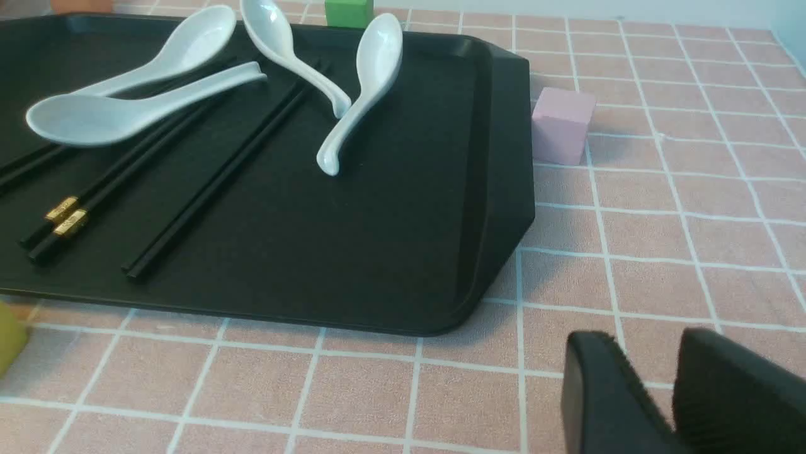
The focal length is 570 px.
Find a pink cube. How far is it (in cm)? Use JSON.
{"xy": [561, 126], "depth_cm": 36.8}
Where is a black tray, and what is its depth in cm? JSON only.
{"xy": [377, 252], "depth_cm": 32.6}
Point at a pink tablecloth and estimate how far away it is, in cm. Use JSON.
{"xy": [630, 252], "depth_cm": 32.5}
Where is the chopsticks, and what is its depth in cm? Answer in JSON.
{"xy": [213, 183], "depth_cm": 36.8}
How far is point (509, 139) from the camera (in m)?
0.350
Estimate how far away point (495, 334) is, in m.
0.286
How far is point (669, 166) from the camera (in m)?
0.382
